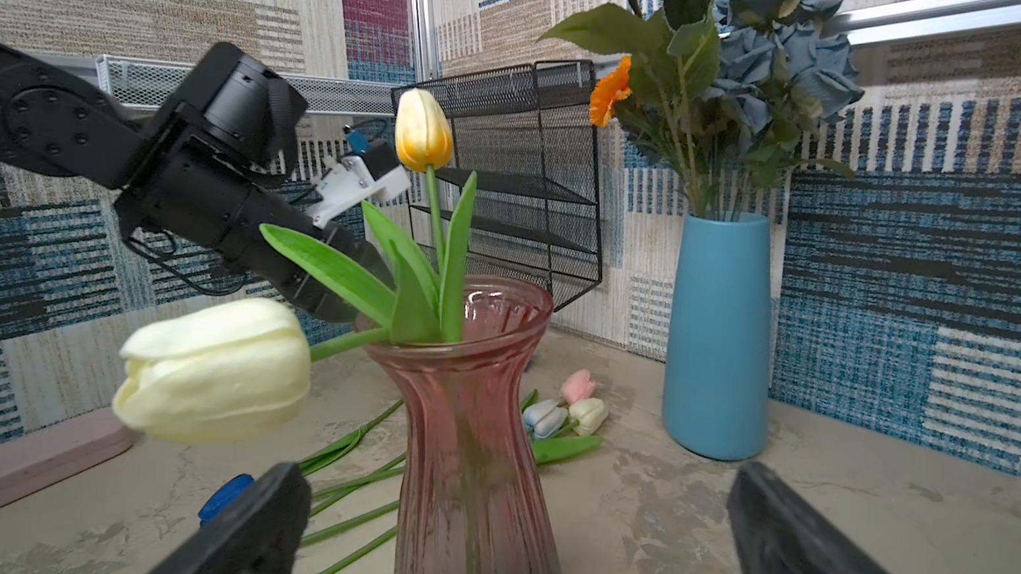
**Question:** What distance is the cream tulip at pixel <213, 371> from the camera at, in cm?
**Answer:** About 10.3 centimeters

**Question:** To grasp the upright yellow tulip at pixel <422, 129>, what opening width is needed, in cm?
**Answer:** About 3.2 centimeters

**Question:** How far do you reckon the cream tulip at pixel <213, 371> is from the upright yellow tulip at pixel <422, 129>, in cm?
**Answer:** About 17.5 centimeters

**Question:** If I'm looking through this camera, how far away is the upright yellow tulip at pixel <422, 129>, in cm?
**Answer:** About 25.3 centimeters

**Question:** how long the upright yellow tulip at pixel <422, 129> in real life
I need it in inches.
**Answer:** About 1.9 inches

